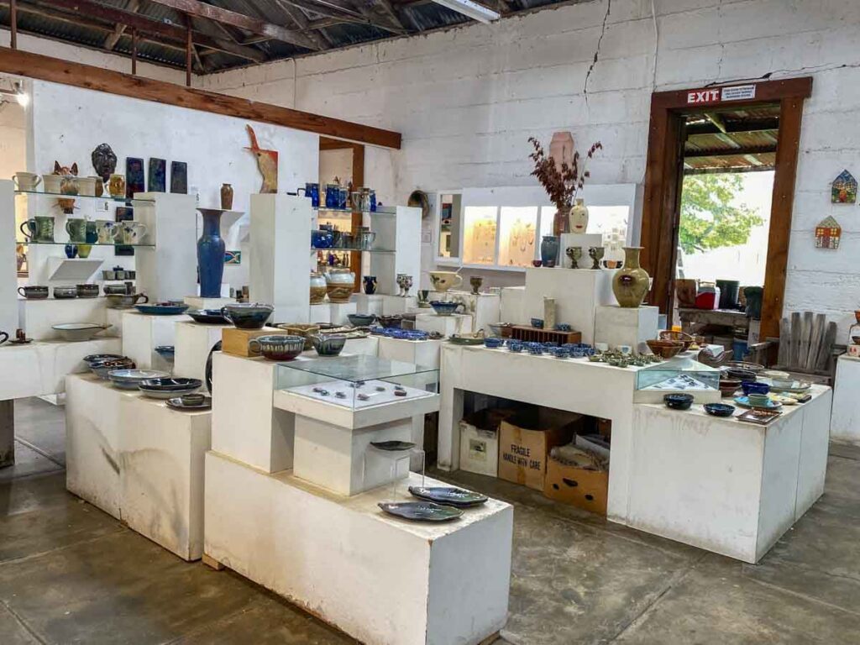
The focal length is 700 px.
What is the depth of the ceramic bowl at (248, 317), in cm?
298.0
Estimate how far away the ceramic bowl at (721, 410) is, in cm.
329.9
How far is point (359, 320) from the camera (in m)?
4.984
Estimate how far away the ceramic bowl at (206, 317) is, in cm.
357.6
